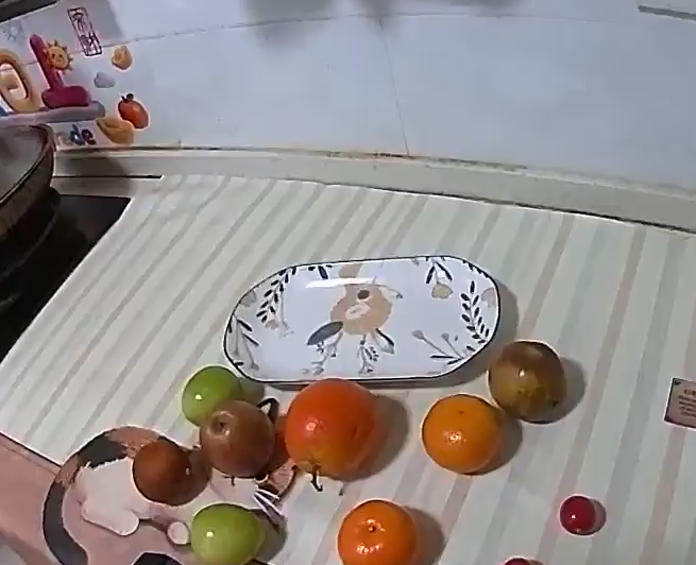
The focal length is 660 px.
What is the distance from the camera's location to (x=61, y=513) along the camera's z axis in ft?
1.921

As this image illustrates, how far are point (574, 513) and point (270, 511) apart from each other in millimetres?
251

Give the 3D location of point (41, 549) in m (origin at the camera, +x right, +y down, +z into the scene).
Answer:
(-0.314, 0.247, 0.562)

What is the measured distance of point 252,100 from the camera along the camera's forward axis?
0.823 metres

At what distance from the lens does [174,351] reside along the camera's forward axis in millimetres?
703

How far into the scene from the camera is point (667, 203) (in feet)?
2.096

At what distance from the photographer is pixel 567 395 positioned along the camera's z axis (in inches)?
21.15

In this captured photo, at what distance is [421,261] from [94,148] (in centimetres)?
67.4

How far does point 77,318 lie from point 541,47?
62.9cm

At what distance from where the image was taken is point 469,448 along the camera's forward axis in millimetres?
484

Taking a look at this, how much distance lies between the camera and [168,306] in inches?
30.04

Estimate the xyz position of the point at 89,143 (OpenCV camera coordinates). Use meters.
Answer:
(-0.445, -0.243, 1.048)

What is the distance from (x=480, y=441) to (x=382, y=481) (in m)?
0.095

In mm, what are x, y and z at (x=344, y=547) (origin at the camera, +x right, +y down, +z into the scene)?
(-6, 192, 454)

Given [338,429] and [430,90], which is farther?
[430,90]

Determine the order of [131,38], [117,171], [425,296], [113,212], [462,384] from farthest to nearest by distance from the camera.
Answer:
[117,171], [113,212], [131,38], [425,296], [462,384]

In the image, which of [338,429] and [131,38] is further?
[131,38]

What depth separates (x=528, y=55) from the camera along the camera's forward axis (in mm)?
612

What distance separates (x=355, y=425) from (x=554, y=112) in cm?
38.2

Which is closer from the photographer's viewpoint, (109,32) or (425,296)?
(425,296)

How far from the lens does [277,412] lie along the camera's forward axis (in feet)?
1.985

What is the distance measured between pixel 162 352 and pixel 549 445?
0.427 meters

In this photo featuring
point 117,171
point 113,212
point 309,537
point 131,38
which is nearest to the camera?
point 309,537
